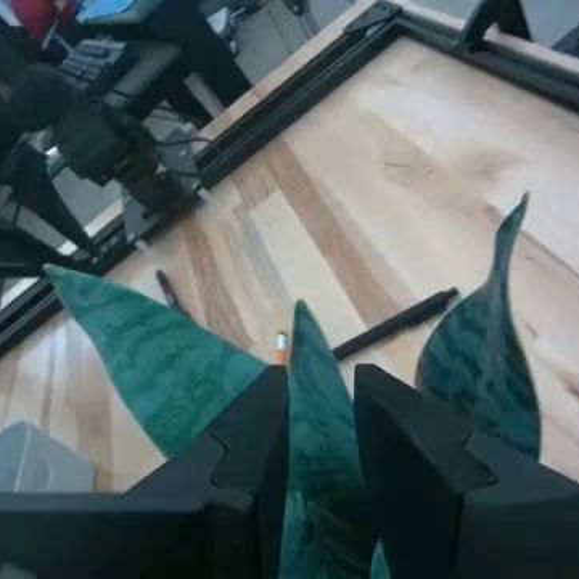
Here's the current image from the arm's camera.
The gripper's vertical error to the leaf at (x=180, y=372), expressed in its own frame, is 27 mm down.
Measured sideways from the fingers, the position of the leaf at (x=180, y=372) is 40 mm to the left.
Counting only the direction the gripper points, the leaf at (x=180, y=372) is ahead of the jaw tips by 52 mm.
